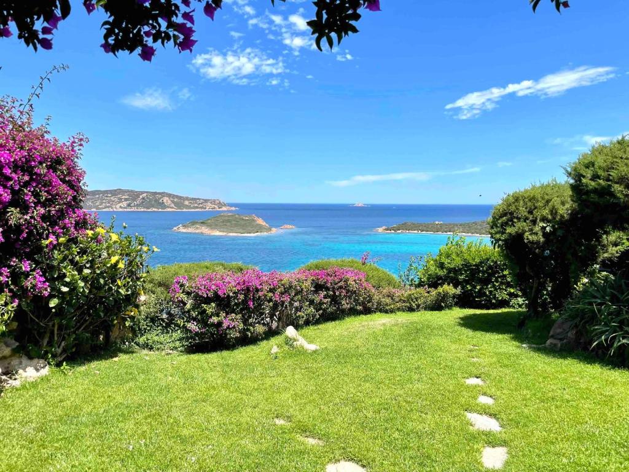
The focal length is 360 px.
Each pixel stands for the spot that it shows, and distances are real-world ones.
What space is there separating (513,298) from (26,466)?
13.0 metres

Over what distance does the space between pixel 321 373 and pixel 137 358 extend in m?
3.51

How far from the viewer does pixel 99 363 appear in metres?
6.36

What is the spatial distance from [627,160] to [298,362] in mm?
6907

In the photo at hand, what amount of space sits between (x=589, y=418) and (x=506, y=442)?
124cm

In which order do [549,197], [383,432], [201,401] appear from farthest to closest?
1. [549,197]
2. [201,401]
3. [383,432]

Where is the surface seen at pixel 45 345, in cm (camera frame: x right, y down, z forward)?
(-435, 177, 587)

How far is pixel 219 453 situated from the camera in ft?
12.0

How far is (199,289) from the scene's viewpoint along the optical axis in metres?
7.62

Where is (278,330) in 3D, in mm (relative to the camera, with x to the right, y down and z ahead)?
(-913, 2397, 9211)

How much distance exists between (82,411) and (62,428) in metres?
0.41

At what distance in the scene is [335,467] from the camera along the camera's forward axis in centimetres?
349

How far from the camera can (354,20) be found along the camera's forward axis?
7.07 ft

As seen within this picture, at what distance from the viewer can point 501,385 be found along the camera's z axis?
523 cm

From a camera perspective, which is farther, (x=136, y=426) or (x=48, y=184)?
(x=48, y=184)

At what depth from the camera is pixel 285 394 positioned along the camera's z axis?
5.12m

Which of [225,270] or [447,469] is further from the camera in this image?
[225,270]

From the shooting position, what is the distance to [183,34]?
2.23 metres

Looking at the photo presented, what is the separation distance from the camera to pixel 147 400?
191 inches

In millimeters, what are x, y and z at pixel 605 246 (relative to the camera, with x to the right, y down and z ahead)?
(6603, 244, 8227)

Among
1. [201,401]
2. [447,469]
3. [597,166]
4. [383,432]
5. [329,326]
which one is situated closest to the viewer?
[447,469]

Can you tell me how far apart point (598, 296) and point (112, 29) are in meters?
8.48

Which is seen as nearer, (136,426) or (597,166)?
(136,426)
